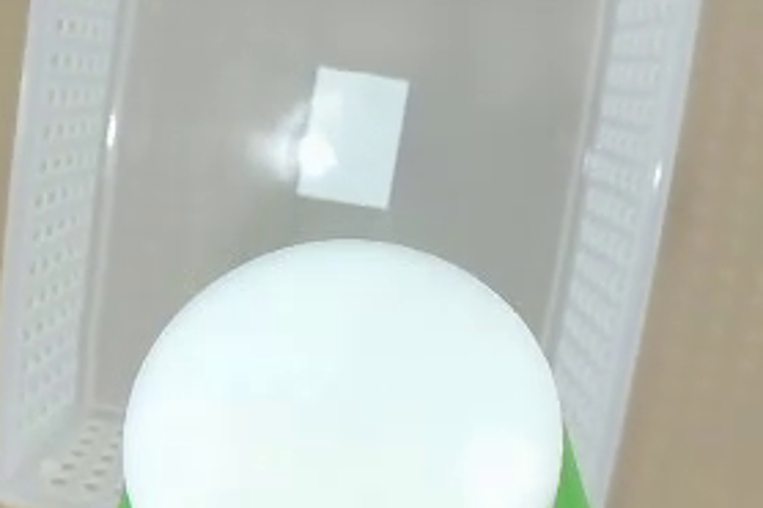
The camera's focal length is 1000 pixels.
- Does the small white square sticker fit in 0.052 m of space side to side?
(a) Yes
(b) No
- (a) Yes
- Which is nearer in depth, the small white square sticker or the flask?
(a) the flask
(b) the small white square sticker
- (a) the flask
- What distance separates the basket from the camera?
(a) 0.351 m
(b) 0.221 m
- (a) 0.351 m
